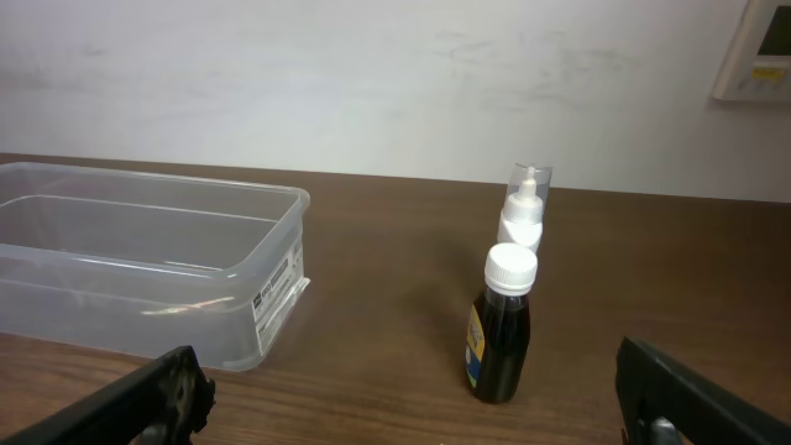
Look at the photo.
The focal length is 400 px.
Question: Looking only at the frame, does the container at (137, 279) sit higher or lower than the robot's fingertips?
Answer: Higher.

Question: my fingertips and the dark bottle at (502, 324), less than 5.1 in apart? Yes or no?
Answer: No.

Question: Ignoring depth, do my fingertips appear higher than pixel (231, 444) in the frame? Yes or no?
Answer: Yes.

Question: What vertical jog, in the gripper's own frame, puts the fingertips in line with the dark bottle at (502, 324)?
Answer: Down 3.6 in.

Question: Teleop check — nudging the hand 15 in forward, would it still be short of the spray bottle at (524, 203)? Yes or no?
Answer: No.

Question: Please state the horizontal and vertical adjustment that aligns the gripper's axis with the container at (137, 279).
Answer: Left 6.5 in; down 2.8 in.

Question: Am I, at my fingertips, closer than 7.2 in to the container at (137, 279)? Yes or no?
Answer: No.

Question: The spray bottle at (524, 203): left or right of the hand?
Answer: right

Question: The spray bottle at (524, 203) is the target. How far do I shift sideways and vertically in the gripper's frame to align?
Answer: Right 3.8 in; down 1.6 in.

